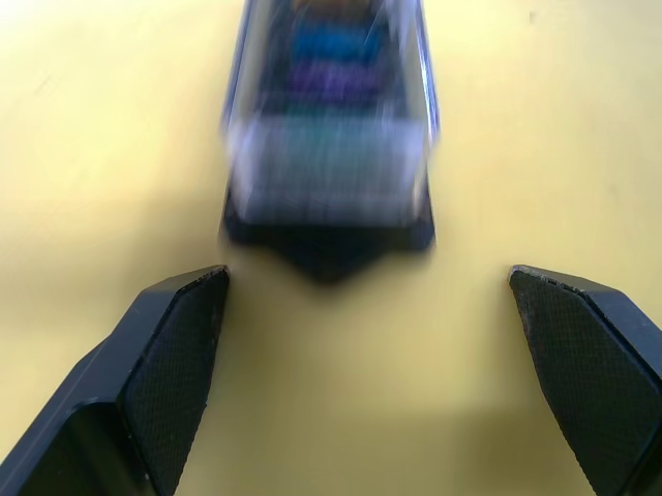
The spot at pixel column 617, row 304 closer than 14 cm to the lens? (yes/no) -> yes
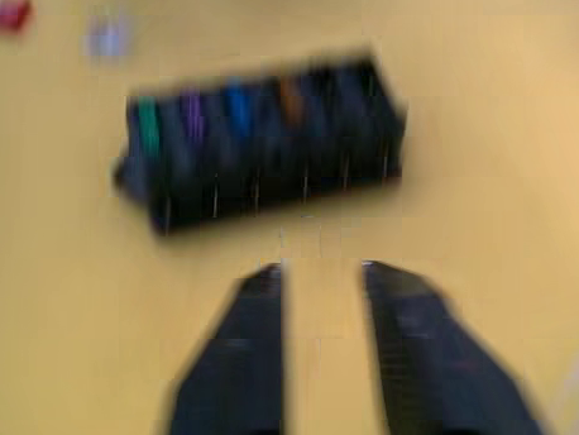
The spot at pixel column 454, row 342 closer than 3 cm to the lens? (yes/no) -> no
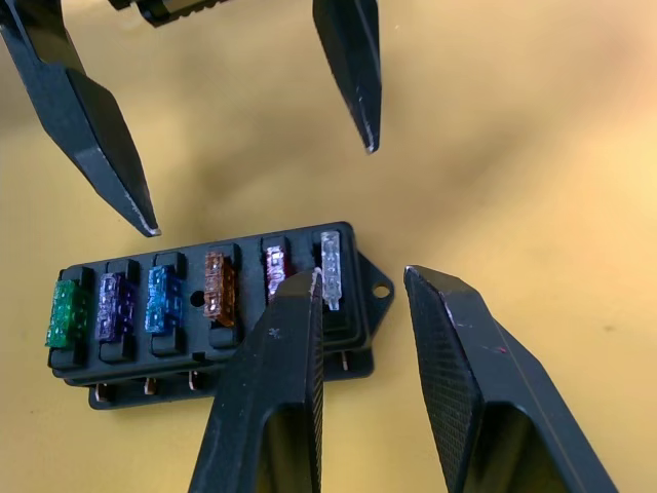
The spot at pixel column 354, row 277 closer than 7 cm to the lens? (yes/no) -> no
